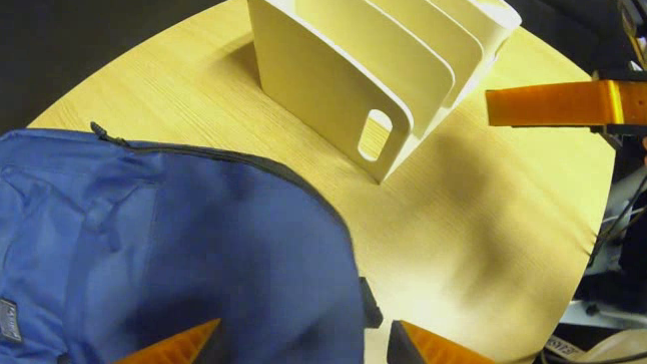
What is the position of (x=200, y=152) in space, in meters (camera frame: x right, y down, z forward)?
(-0.117, -0.033, 0.290)

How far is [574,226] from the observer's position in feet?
1.176

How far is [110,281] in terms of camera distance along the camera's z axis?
21.5 cm

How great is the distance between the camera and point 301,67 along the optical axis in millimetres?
300

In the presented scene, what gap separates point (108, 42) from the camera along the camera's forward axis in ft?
1.225

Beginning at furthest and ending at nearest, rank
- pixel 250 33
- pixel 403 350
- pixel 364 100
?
pixel 250 33 → pixel 364 100 → pixel 403 350

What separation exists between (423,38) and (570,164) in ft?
1.064

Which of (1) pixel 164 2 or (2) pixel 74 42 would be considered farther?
(1) pixel 164 2

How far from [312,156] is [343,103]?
92mm

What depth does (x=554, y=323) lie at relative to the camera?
29.3 cm

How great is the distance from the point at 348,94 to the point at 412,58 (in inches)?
3.63

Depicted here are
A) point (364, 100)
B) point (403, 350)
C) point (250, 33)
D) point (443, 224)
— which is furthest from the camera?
point (250, 33)

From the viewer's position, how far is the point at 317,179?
353 mm

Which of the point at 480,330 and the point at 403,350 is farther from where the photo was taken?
the point at 480,330

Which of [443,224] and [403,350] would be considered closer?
[403,350]

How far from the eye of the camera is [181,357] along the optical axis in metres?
0.100

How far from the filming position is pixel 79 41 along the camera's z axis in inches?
12.62

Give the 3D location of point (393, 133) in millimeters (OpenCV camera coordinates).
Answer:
(61, -48, 273)

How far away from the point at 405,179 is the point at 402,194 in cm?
2.1

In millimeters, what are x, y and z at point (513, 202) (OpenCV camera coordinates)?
(247, 25, 363)

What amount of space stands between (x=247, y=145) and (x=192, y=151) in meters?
0.087

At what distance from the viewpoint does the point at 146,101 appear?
1.274 ft

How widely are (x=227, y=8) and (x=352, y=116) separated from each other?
1.345 ft
